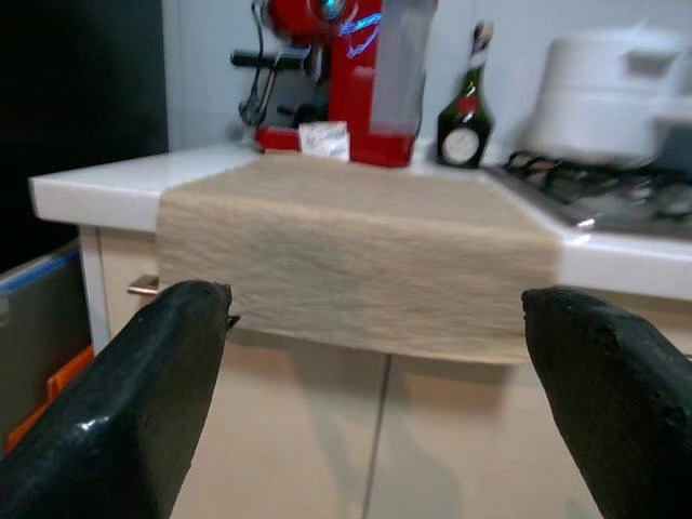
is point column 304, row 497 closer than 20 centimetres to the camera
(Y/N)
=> N.
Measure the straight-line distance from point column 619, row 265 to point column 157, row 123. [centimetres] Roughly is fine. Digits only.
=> 79
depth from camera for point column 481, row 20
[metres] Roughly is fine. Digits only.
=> 0.80
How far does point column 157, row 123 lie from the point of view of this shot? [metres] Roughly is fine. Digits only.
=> 0.82
